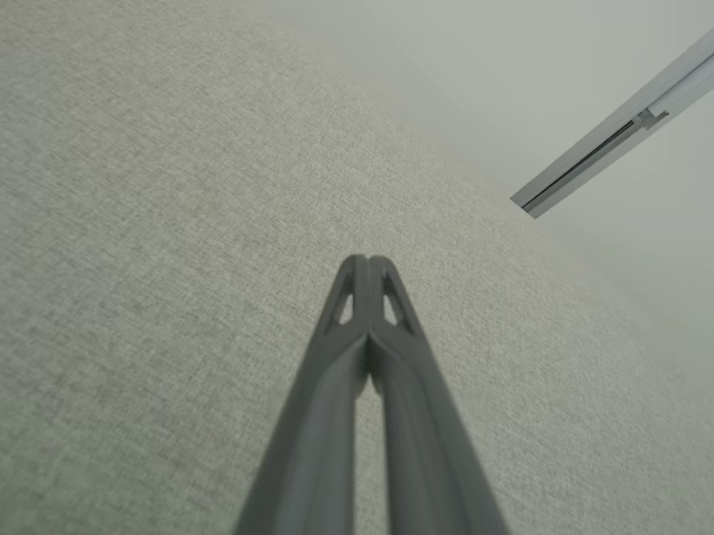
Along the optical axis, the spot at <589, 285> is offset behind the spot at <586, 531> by 16.4 cm.
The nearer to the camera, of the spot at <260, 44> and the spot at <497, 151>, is the spot at <260, 44>.
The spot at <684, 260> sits 71.2 cm from the camera.
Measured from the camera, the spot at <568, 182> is 68.7 cm away.
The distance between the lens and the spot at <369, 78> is 66.1 cm.
